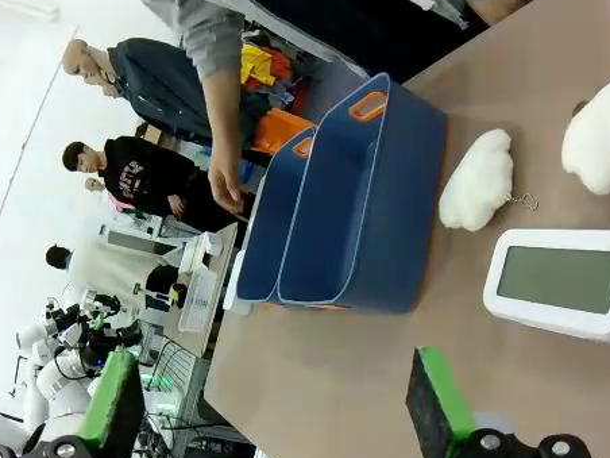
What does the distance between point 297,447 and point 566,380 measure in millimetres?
435

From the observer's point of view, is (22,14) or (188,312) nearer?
(188,312)

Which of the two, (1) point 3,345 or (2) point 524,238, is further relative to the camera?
(1) point 3,345

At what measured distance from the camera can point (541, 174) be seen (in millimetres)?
408

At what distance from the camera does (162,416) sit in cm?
203.1

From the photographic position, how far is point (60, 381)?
3.338 feet

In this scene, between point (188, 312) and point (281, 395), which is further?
point (188, 312)

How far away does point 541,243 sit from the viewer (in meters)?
0.34

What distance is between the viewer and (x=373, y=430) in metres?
0.52

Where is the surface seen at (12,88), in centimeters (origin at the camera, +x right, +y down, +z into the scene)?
(-272.4, -133.5, 389.6)

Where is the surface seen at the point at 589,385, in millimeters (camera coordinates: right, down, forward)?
(209, 113, 303)

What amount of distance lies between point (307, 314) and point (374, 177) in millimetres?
343

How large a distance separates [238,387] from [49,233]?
397.7 centimetres

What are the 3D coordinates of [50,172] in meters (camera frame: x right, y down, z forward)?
(-2.421, -0.546, 4.219)

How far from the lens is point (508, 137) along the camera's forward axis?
439mm

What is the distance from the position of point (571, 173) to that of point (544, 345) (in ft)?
0.47

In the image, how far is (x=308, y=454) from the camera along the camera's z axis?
0.62 meters

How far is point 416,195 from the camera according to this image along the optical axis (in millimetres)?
526

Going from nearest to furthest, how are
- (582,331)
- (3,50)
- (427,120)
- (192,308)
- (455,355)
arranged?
(582,331)
(455,355)
(427,120)
(192,308)
(3,50)

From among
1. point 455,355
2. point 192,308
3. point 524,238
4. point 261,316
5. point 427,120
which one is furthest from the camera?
point 192,308

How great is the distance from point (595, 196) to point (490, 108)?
7.44 inches

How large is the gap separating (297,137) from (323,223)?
0.20 m

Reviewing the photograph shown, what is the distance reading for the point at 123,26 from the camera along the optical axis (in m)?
4.24
